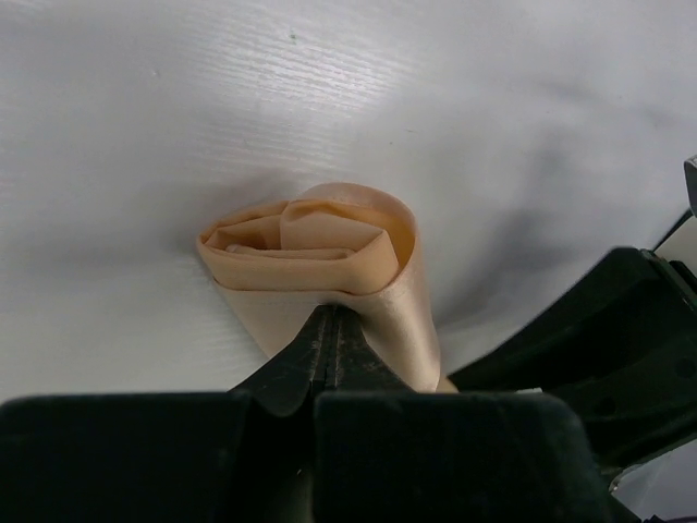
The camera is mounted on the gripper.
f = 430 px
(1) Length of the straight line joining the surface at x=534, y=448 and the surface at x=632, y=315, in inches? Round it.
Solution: 7
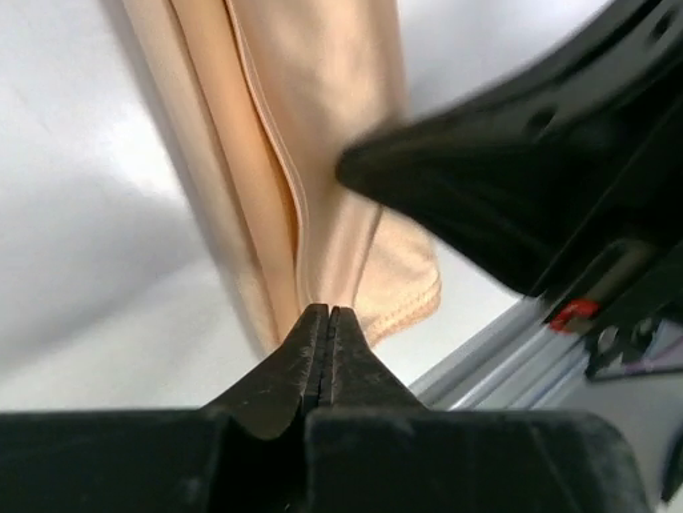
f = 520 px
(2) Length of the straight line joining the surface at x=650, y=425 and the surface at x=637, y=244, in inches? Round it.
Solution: 24
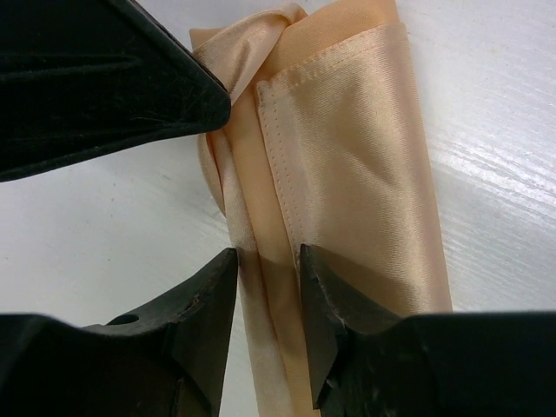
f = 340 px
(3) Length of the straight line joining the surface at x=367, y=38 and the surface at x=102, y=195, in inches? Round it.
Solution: 6
